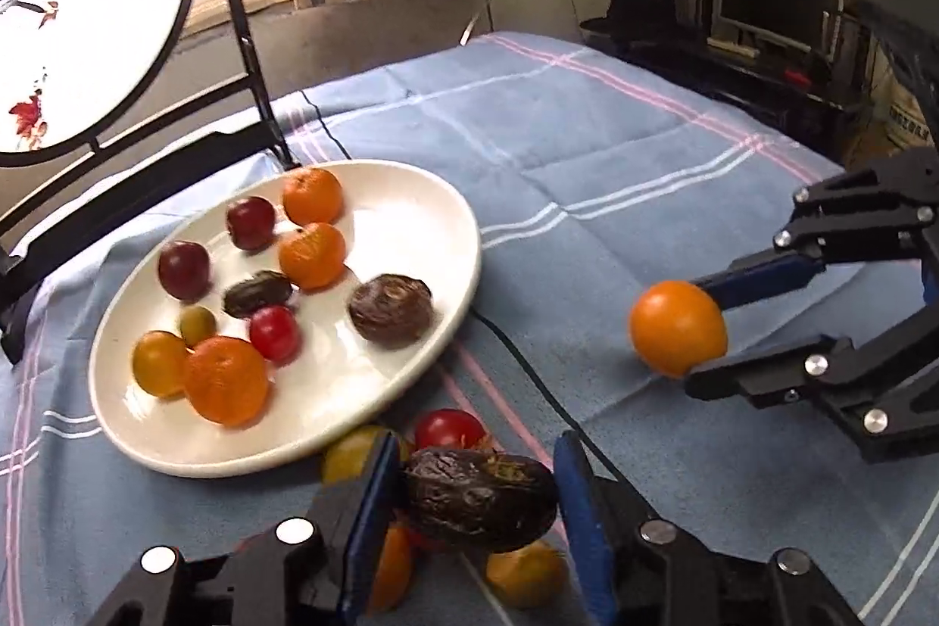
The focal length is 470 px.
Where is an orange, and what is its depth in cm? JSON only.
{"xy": [677, 328], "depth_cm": 14.9}
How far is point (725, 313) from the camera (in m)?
0.237
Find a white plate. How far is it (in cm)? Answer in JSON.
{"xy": [403, 222], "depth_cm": 30.6}
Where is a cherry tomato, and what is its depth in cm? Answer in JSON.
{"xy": [273, 328], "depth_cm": 22.3}
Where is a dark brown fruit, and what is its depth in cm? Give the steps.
Pixel: (391, 311)
Opposite edges: (355, 329), (429, 292)
Span in the image = sqrt((429 - 355)^2 + (329 - 292)^2) = 83 px
Physical span: about 4.1 cm
Distance from the camera = focal length * physical span / span in the image = 470 * 4.1 / 83 = 23.2 cm
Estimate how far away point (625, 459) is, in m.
0.189
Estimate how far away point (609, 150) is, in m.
0.379
